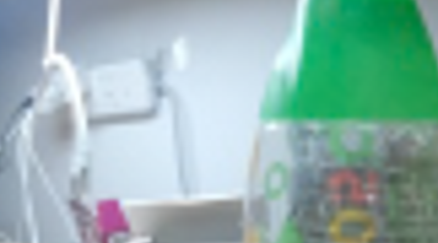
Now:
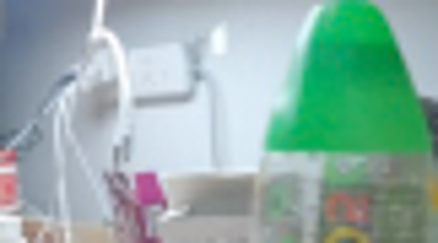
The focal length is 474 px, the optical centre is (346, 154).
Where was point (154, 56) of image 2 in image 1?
[115, 73]
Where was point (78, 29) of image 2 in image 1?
[34, 52]
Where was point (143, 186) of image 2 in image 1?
[106, 214]
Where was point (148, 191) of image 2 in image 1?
[111, 219]
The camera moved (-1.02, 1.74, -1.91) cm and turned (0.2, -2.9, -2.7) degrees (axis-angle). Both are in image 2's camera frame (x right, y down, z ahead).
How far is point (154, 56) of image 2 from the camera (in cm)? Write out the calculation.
Same point in image 1: (115, 73)
Lens distortion: too large to triangulate
Depth by eye ≈ 64.9 cm
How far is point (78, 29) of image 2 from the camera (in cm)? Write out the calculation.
Same point in image 1: (34, 52)
Lens distortion: too large to triangulate
Depth by eye ≈ 71.3 cm
